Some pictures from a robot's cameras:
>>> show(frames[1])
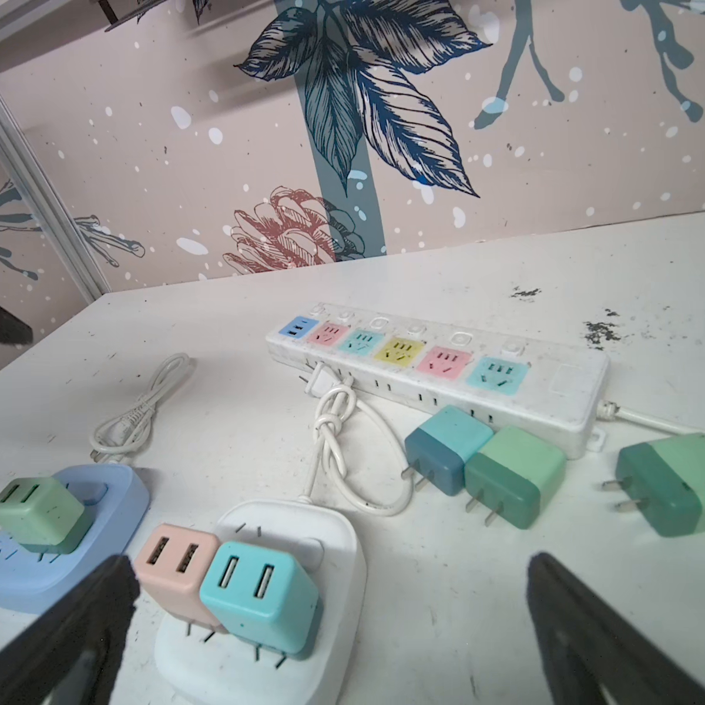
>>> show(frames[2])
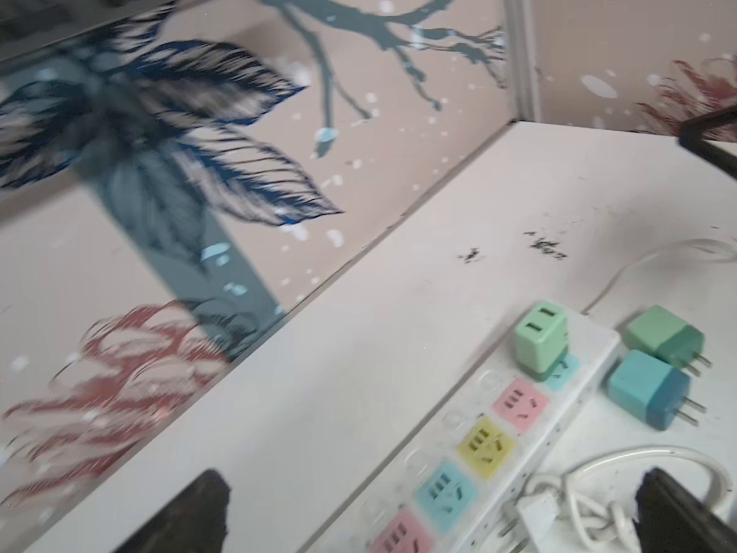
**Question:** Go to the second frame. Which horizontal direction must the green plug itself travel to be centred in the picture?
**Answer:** left

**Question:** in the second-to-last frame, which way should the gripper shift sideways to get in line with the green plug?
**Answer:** left

